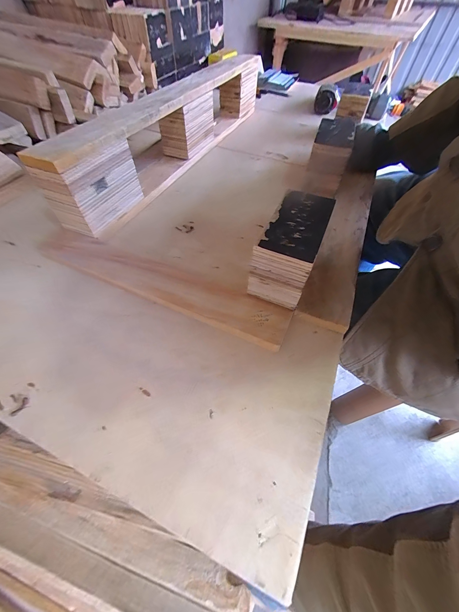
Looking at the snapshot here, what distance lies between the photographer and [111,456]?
20.4 cm

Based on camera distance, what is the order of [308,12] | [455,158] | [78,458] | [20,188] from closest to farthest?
1. [78,458]
2. [455,158]
3. [20,188]
4. [308,12]

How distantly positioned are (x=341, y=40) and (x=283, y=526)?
2.196 meters

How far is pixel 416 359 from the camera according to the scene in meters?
0.329

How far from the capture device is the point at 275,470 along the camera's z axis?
0.651 ft

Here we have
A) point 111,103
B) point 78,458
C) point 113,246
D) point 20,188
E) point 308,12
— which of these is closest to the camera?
point 78,458

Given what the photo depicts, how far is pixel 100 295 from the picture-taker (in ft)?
0.969

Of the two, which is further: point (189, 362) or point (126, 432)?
point (189, 362)

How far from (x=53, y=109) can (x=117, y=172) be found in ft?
0.823

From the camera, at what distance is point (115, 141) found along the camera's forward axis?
32.7 cm

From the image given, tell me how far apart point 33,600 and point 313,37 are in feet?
8.013

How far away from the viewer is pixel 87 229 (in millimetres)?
339

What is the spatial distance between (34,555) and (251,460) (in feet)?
1.682

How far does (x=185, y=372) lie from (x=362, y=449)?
0.761 m

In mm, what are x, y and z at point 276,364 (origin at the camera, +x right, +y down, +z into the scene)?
(49, 61, 252)

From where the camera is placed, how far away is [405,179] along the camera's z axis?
536 mm

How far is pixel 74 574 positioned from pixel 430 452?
36.01 inches

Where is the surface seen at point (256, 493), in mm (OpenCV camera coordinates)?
(21, 148, 190)

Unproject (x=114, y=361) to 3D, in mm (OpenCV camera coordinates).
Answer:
(-121, 58, 252)

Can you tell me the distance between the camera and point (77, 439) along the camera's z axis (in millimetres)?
211

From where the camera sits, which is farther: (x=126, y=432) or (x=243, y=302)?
(x=243, y=302)

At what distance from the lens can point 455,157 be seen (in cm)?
22.4

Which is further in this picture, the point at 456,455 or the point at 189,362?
the point at 456,455
